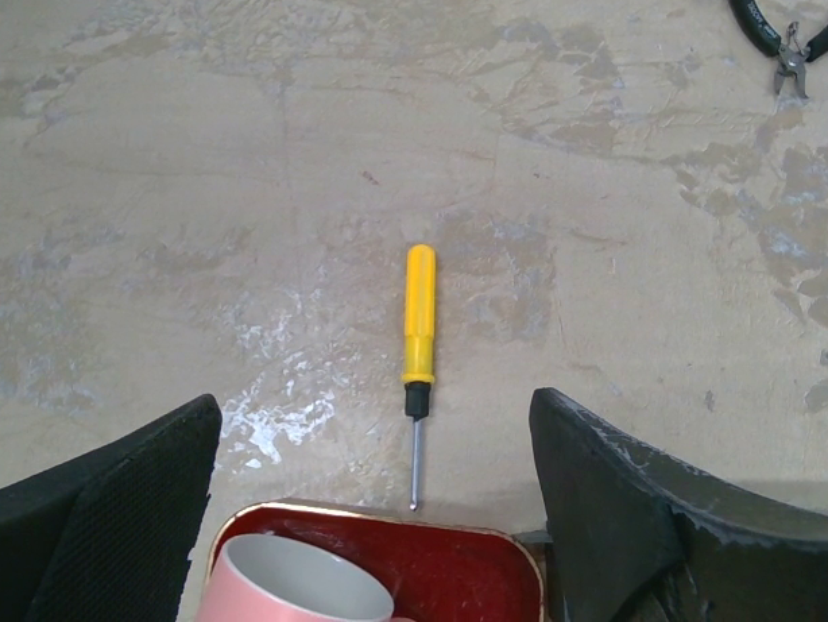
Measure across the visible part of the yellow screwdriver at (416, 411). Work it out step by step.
Real size ≈ 14.7 cm
Endpoints: (415, 509), (420, 244)
Size in pixels = √((420 - 415)² + (509 - 244)²) = 265 px
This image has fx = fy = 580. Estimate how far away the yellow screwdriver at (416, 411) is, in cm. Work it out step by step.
Distance = focal length · real size / size in pixels = 580 · 14.7 / 265 = 32.2 cm
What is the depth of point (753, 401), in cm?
32.0
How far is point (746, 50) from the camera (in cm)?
38.3
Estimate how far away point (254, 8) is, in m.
0.412
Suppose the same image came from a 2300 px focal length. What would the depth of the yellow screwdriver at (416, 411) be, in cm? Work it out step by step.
Distance = focal length · real size / size in pixels = 2300 · 14.7 / 265 = 127.6 cm
